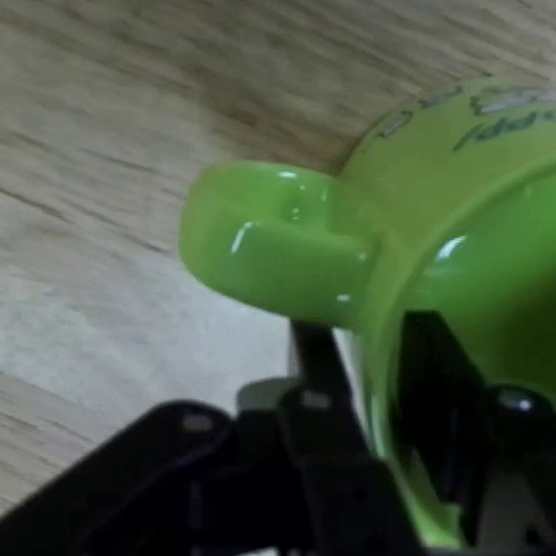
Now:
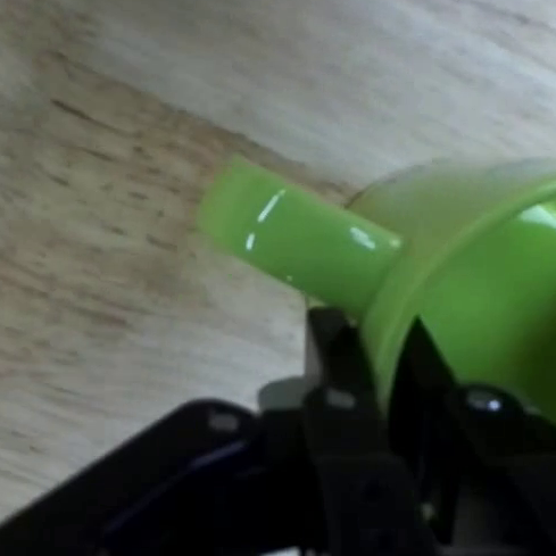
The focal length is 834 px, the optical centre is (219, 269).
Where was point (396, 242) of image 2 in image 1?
moved
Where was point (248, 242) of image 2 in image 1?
moved
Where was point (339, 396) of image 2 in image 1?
on the gripper
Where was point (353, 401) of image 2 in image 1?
on the gripper
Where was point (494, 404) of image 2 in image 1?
on the gripper
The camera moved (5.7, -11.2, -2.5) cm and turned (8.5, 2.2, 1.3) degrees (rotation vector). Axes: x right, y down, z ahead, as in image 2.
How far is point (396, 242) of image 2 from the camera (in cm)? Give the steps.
In image 1: it moved, so can't triangulate
Depth by eye ≈ 15.5 cm
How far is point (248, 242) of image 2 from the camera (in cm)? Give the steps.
In image 1: it moved, so can't triangulate
Depth by eye ≈ 16.4 cm
